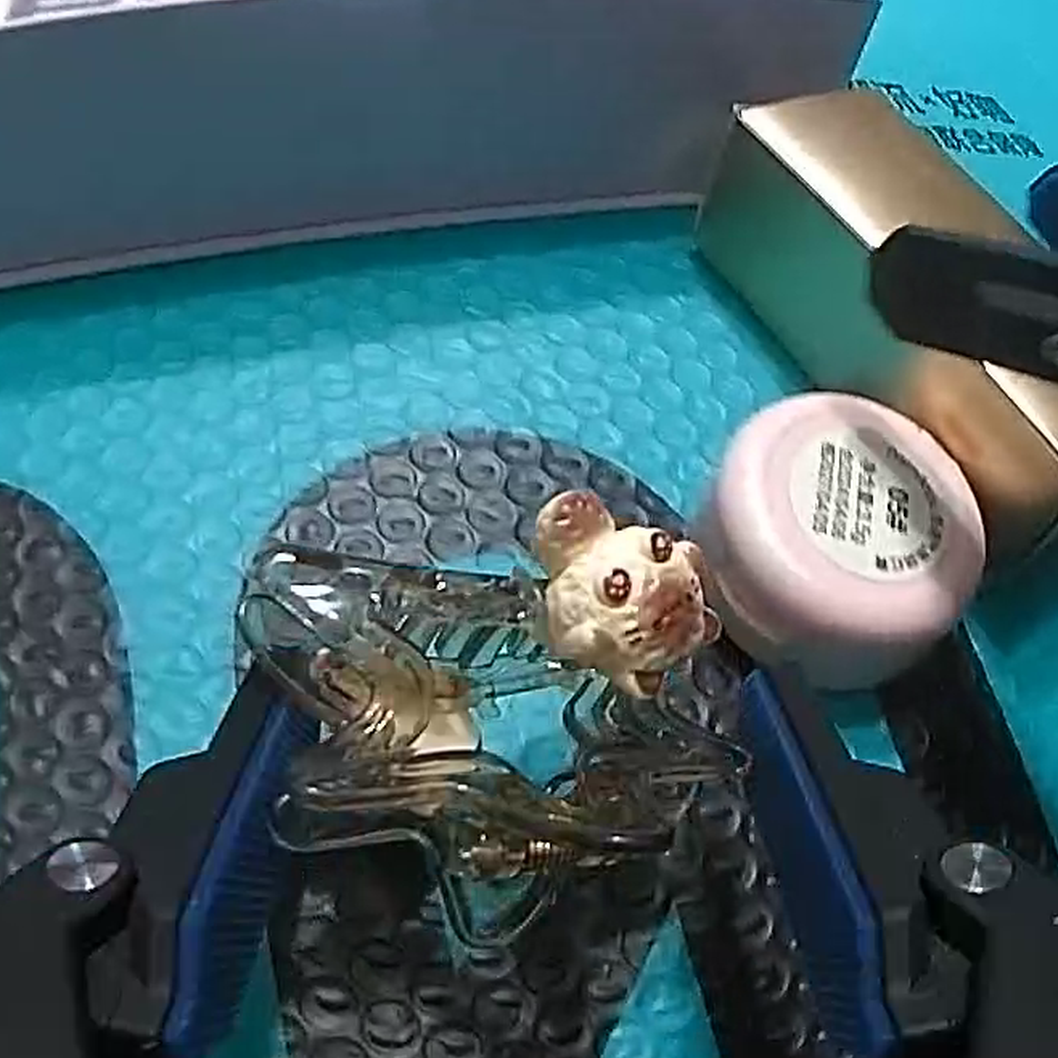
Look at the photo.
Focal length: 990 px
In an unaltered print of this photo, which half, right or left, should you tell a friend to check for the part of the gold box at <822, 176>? right
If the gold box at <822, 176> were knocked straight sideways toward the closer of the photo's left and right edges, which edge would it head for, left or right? right
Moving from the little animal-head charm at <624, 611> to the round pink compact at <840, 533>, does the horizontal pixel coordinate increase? yes
